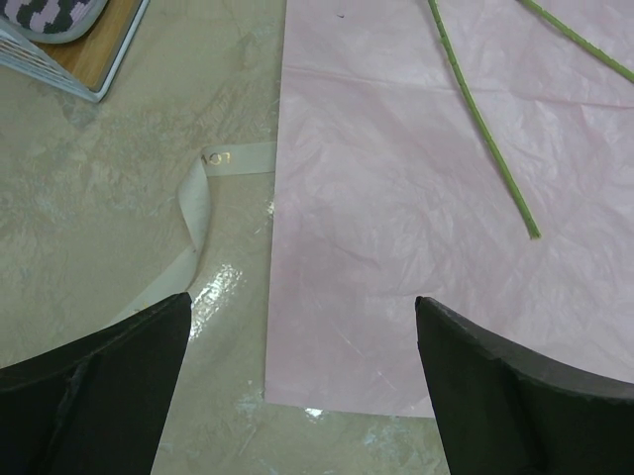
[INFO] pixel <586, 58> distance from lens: 0.34 m.
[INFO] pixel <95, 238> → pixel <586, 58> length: 0.44 m.
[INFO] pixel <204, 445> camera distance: 0.30 m.
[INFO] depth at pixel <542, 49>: 0.33 m.
